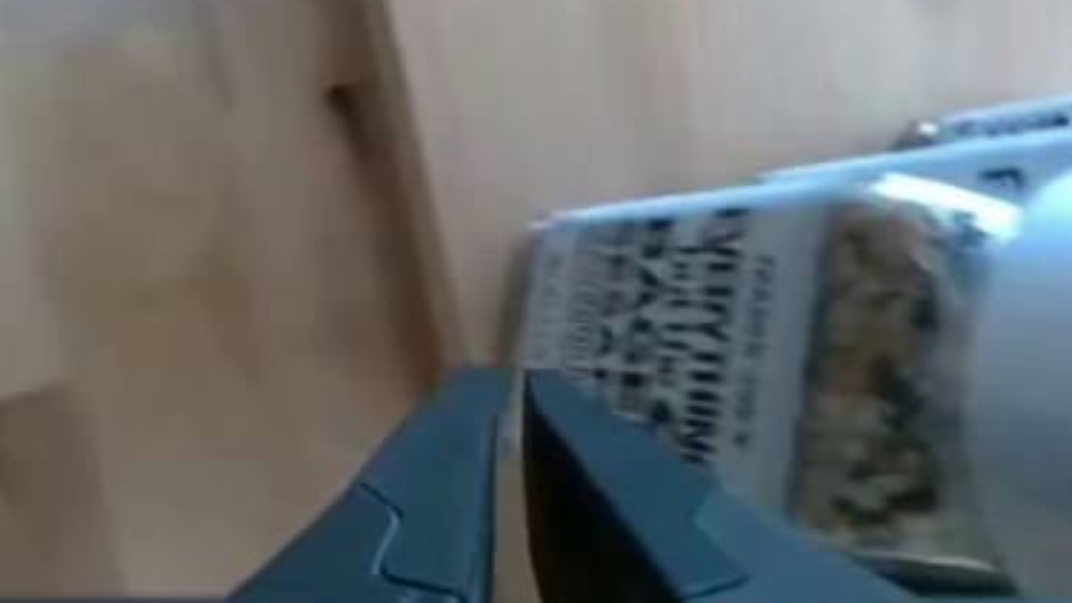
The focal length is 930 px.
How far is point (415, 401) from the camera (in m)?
0.211
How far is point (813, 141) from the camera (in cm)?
19.7
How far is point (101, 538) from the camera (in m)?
0.185
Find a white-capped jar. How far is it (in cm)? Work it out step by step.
Position in the image: (796, 318)
Edge pixels: (920, 181), (920, 564)
Size in pixels = 564 - 181 = 383 px
True size ≈ 4.0 cm
Distance from the camera = focal length · true size / size in pixels = 930 · 4.0 / 383 = 9.7 cm
